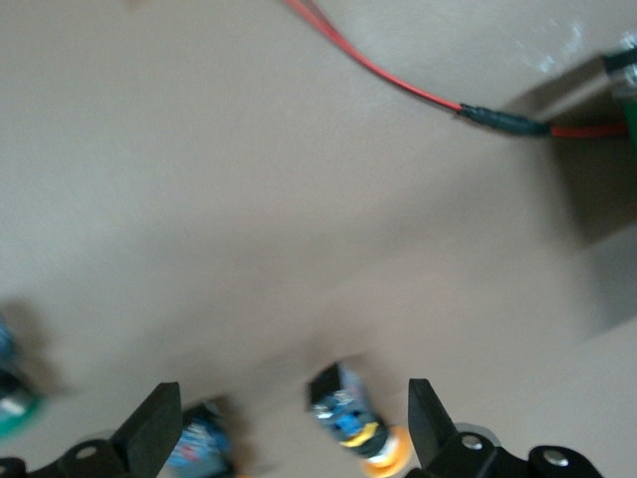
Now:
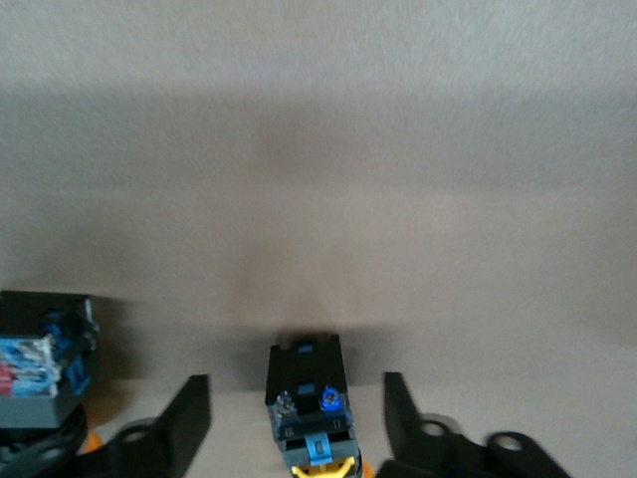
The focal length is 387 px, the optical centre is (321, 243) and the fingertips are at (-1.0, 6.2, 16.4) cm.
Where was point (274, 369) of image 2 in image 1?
[311, 393]
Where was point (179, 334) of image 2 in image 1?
[260, 399]
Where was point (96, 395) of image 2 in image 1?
[236, 448]
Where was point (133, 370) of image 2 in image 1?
[248, 430]
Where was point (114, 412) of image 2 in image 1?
[247, 456]
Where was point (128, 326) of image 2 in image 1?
[234, 406]
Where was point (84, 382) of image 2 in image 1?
[228, 443]
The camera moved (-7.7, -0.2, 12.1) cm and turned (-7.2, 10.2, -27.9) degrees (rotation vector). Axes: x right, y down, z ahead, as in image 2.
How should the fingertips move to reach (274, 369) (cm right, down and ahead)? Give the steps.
In image 1: (311, 393)
Lens distortion: small
With the camera's turn undone = (311, 393) rotated by (7.2, -10.2, 27.9) degrees = (187, 307)
Shift in x = 187 - 274 = -87 px
Pixels from centre = 187 - 321 = -134 px
Depth = (focal length · move right - pixels from centre · move ahead) / shift = (387 · (-7.7) - (-134) · 12.1) / (-87) = (-2979.9 - (-1621.4)) / (-87) = -1358.5 / (-87) = 15.6 cm
Right of the camera = (x - centre x) · depth / focal length = (274 - 321) · 15.6 / 387 = -1.9 cm
Down from the camera = (y - centre y) · depth / focal length = (369 - 243) · 15.6 / 387 = 5.1 cm
From the fingertips = (right, down, depth) - fingertips = (-1.9, 5.1, 15.6) - (-1.0, 6.2, 16.4) = (-0.9, -1.1, -0.8) cm
Would the fingertips close on that exact spot? maybe
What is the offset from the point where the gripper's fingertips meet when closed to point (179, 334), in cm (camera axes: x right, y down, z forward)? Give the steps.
In image 1: (260, 399)
Lens distortion: small
With the camera's turn undone = (260, 399) rotated by (7.2, -10.2, 27.9) degrees = (135, 290)
Shift in x = 135 - 179 = -44 px
Pixels from centre = 135 - 321 = -186 px
Depth = (focal length · move right - pixels from centre · move ahead) / shift = (387 · (-7.7) - (-186) · 12.1) / (-44) = (-2979.9 - (-2250.6)) / (-44) = -729.3 / (-44) = 16.6 cm
Right of the camera = (x - centre x) · depth / focal length = (179 - 321) · 16.6 / 387 = -6.1 cm
Down from the camera = (y - centre y) · depth / focal length = (334 - 243) · 16.6 / 387 = 3.9 cm
From the fingertips = (right, down, depth) - fingertips = (-6.1, 3.9, 16.6) - (-1.0, 6.2, 16.4) = (-5.1, -2.3, 0.2) cm
Would the fingertips close on that exact spot? no
